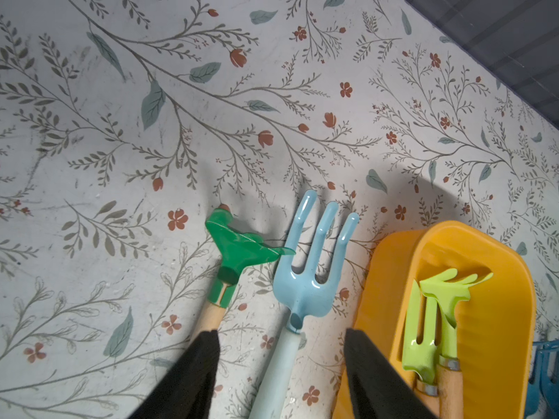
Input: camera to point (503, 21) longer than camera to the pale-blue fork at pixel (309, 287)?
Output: Yes
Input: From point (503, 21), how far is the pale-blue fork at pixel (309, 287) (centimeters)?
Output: Just about 41 centimeters.
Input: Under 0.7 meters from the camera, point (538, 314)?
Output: Yes
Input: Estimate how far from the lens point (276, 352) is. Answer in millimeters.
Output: 203 millimeters or so.
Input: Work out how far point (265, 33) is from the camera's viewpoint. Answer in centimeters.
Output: Its depth is about 23 centimeters.
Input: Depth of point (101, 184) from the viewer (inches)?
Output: Approximately 7 inches.
